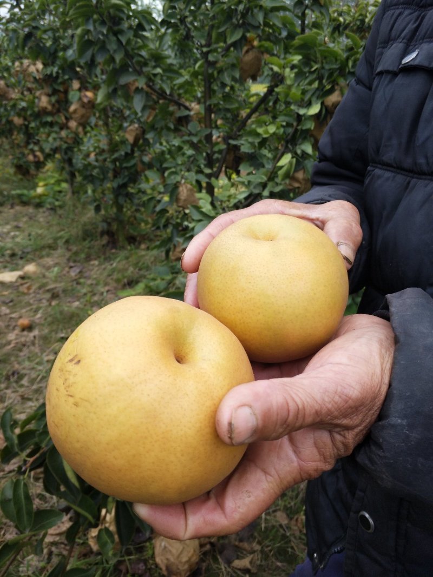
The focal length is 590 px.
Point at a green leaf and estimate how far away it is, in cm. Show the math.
Location: (23, 505)
Edges: (19, 479), (26, 531)
Size in pixels = √((26 − 19)² + (531 − 479)²) = 52 px
Real size ≈ 6.0 cm
Distance from the camera = focal length × real size ÷ size in pixels = 590 × 6.0 ÷ 52 = 68.1 cm
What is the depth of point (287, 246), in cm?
59.4
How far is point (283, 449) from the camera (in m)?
0.588
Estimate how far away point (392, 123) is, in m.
0.651
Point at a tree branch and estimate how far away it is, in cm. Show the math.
Location: (244, 123)
Edges: (214, 176), (280, 77)
Size in pixels = √((280 − 214)² + (176 − 77)²) = 119 px
Real size ≈ 27.0 cm
Distance from the camera = focal length × real size ÷ size in pixels = 590 × 27.0 ÷ 119 = 133.9 cm
